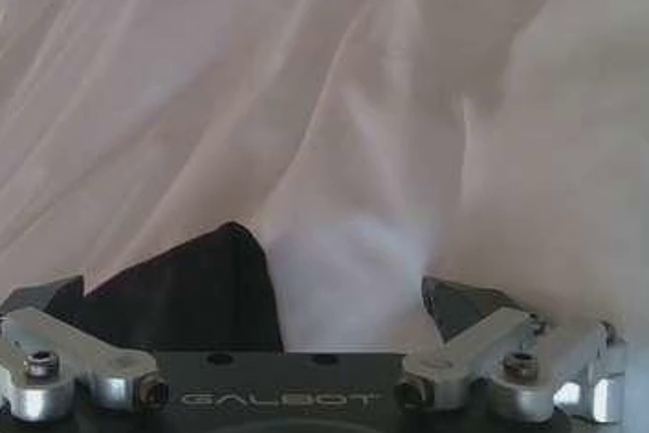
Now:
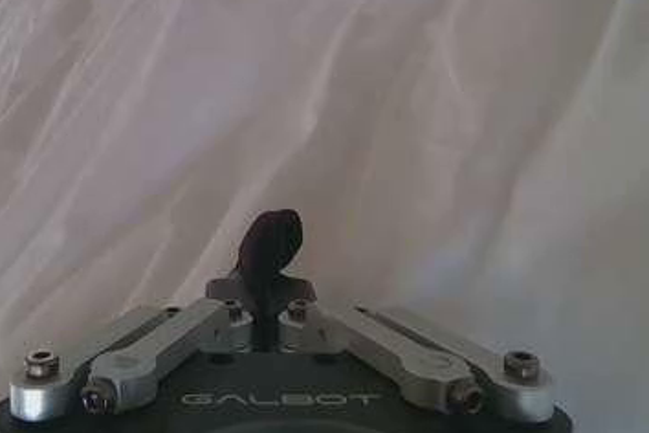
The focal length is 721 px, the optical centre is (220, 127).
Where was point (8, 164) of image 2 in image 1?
out of view
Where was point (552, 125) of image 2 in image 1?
[496, 49]
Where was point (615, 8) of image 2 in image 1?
out of view
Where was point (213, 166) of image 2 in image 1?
[188, 102]
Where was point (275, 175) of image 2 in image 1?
[246, 107]
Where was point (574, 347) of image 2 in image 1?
[501, 237]
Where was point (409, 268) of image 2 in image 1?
[363, 181]
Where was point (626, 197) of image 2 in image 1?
[554, 107]
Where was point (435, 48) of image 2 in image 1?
out of view
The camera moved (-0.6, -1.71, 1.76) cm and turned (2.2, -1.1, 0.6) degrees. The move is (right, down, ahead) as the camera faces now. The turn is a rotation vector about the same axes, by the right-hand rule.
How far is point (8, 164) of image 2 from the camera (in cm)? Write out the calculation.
Match in image 1: out of view, so can't triangulate
Depth by eye ≈ 53.4 cm
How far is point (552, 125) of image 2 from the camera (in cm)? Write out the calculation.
Match in image 1: (496, 49)
Lens distortion: small
Without the rotation = (496, 49) rotated by (-2.2, 1.1, -0.6) degrees = (510, 73)
Parallax in y = 73 - 125 = -52 px
Pixels from centre = 73 - 127 = -54 px
Depth = (focal length * move down - pixels from centre * move ahead) / parallax = (721 * (-1.71) - (-54) * 1.76) / (-52) = (-1232.91 - (-95.04)) / (-52) = -1137.87 / (-52) = 21.9 cm
